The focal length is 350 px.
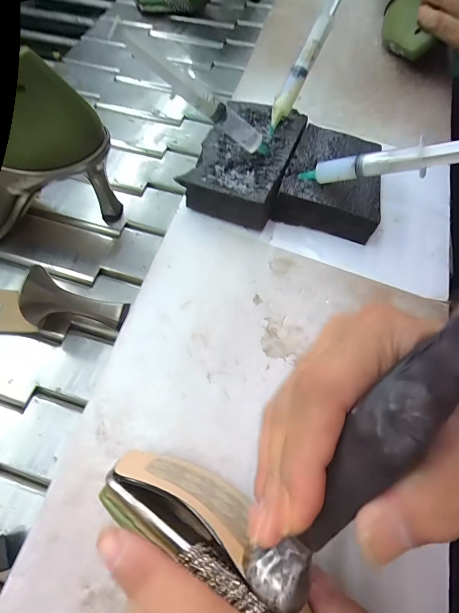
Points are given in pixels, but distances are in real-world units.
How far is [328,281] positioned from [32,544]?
27.5cm

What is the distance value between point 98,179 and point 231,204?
0.509 feet

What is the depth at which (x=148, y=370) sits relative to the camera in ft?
0.832

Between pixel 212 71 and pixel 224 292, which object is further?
pixel 212 71

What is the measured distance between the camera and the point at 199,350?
26.3 centimetres

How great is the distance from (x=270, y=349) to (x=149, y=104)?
0.398 meters

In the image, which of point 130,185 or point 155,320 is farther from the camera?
point 130,185

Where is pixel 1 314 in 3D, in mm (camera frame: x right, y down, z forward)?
(-217, 8, 327)

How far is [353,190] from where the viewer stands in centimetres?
29.7

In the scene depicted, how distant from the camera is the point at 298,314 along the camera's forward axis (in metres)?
0.280

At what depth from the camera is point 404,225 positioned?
0.328 m

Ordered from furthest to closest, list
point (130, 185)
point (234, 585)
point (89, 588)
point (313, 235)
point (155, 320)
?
point (130, 185)
point (313, 235)
point (155, 320)
point (89, 588)
point (234, 585)

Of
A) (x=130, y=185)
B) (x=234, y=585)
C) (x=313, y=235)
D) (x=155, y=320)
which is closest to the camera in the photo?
(x=234, y=585)

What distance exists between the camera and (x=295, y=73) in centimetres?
31.2

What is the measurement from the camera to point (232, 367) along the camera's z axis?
0.852ft

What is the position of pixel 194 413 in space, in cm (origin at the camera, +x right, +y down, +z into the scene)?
(-2.5, 7.6, 24.6)

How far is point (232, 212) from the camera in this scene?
30.3cm

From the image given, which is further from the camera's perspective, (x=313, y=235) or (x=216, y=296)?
(x=313, y=235)

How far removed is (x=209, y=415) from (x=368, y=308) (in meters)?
0.144

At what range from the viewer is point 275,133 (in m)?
0.326

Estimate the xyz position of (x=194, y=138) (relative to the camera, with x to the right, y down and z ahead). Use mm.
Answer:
(-45, -217, 448)

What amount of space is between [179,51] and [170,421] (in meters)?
0.608

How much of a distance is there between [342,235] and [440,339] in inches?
7.60
